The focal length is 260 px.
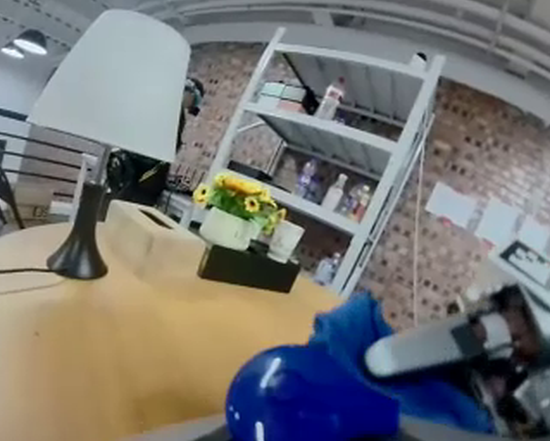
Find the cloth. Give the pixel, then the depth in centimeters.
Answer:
(362,335), 15.8 centimeters

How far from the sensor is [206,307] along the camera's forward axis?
410mm

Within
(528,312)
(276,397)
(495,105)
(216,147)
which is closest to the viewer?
(276,397)

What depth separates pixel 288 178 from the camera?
198.5 cm

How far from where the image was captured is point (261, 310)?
487mm

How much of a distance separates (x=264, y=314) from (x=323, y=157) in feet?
5.086

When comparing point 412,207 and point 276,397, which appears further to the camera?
point 412,207

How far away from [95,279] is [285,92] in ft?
4.568

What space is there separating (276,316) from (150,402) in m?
0.331

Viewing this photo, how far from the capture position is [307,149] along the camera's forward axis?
190.3 cm

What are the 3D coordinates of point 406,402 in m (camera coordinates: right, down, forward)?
(0.076, 0.102, 0.114)

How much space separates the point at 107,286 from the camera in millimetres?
345

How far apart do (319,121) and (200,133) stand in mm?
1498

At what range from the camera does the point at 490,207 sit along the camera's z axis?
54.06 inches

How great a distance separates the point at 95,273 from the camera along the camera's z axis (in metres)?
0.354

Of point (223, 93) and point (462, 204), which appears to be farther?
point (223, 93)

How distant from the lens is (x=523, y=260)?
0.501ft

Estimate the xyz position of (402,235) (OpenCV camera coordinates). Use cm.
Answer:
(82.4, 7.2, 158.5)
